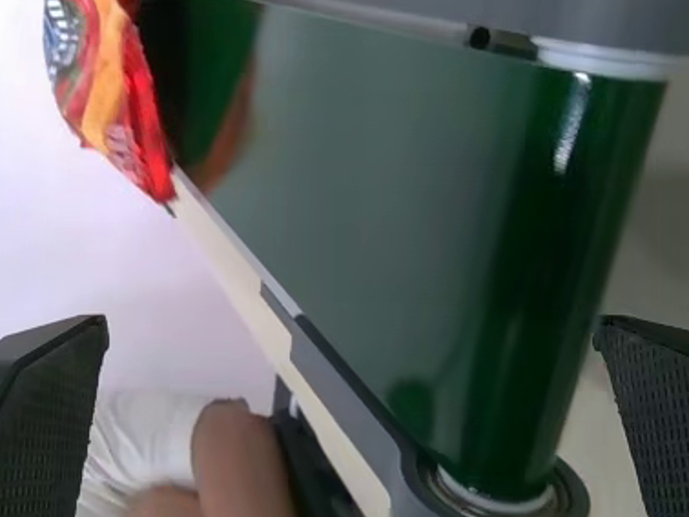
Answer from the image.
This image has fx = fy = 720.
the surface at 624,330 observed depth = 9.9 cm
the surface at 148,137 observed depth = 36.9 cm
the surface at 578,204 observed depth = 10.1 cm
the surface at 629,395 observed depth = 9.8 cm
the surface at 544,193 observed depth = 10.2 cm
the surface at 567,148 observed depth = 9.8 cm
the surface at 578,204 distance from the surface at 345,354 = 7.7 cm
